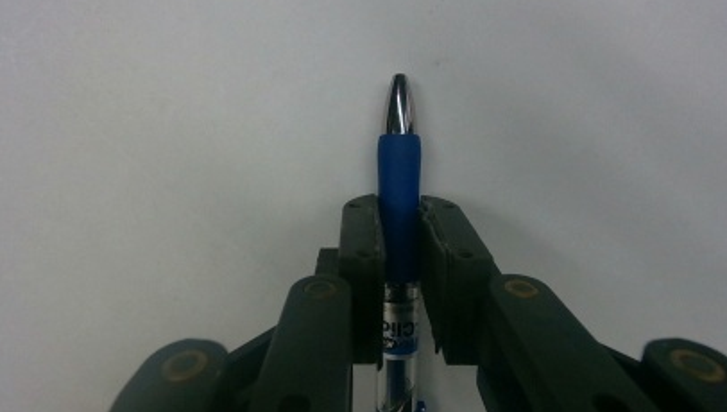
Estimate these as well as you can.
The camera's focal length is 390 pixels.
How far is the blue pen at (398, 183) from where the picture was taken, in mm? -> Depth: 88 mm.
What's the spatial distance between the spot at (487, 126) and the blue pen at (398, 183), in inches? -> Close to 1.4 in.
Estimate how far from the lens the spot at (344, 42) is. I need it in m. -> It's about 0.107 m away.
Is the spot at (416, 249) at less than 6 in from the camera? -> Yes
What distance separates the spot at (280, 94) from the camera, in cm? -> 11.0 cm from the camera.
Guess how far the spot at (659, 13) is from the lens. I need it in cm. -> Around 10.0 cm.
